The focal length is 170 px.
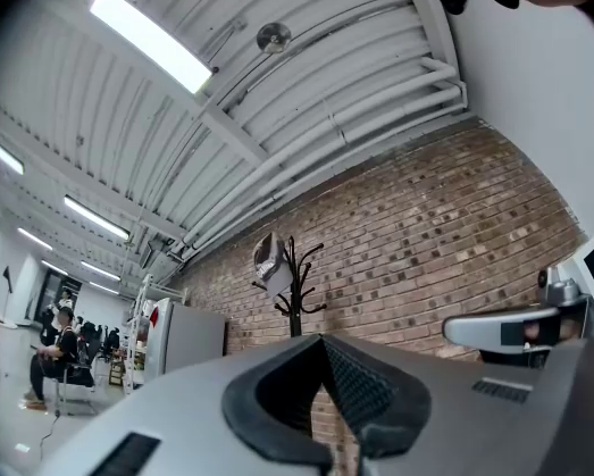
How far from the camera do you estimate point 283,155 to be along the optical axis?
1.350 m

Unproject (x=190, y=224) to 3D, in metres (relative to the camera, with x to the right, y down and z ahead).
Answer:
(-1.704, -0.239, 2.586)

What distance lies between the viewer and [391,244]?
909 mm

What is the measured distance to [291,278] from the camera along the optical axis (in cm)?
63.4

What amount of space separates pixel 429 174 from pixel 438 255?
61.1 cm

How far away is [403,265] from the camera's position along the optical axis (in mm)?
808

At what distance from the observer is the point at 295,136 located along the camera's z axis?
5.290 feet

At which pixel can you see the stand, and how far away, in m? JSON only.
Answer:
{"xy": [294, 298], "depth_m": 0.732}

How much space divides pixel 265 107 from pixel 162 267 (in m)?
3.263

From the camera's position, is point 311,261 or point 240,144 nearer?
point 311,261

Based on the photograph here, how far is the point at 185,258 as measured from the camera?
8.512 feet

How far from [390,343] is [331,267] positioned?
58.3cm

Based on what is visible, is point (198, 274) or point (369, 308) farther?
point (198, 274)

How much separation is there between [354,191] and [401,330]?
3.408 feet

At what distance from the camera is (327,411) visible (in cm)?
62.2

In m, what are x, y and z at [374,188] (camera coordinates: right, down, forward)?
(0.569, -0.387, 1.190)

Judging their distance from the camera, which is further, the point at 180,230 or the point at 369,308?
the point at 180,230

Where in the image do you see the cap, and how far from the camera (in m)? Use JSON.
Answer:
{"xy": [266, 262], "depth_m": 0.661}

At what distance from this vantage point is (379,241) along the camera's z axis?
0.964 meters
